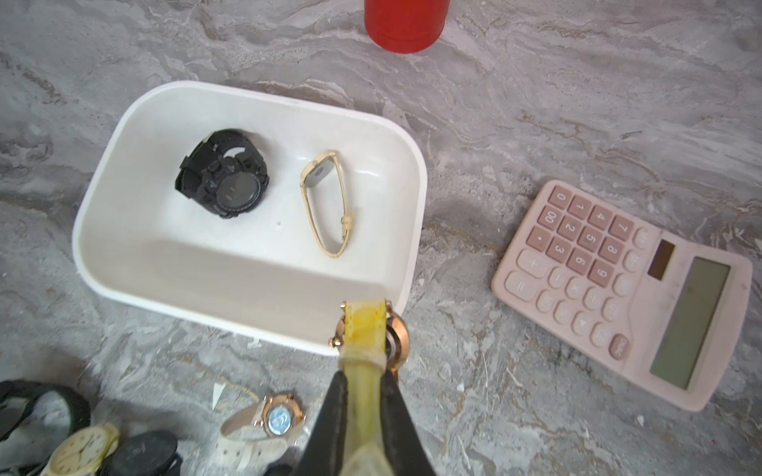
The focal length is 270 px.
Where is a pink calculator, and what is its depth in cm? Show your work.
Pixel: (641, 296)
Endpoints: (592, 358), (656, 227)
Span in pixels = sqrt((656 - 592)**2 + (358 - 227)**2) = 146 px
True span ~ 12.0 cm
Depth = focal length * true span / span in pixels = 270 * 12.0 / 146 = 22.2 cm
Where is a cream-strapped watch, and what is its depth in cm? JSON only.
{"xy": [77, 458], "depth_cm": 19.1}
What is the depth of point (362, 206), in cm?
25.5
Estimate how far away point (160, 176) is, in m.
0.25
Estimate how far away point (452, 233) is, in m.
0.25
